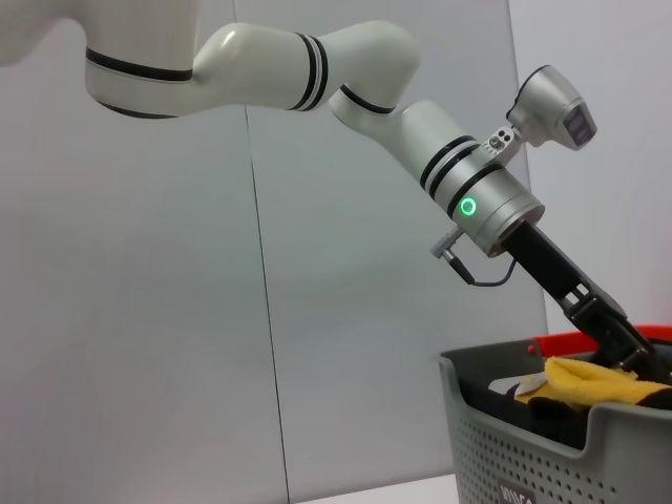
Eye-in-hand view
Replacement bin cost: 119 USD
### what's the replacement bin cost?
The replacement bin costs 119 USD.

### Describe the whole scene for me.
A white robot arm with black bands and a lit green ring extends from the upper left down toward the right, with its black end reaching into a grey perforated bin. The bin holds something yellow and soft-looking along with red and dark items. Behind it all are plain light grey panels.

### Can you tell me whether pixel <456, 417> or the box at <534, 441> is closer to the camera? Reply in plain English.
The box at <534, 441>, it seems.

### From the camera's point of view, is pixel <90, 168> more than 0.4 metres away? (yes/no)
Yes

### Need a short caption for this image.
A white robot arm reaches into a grey perforated bin of mixed items.

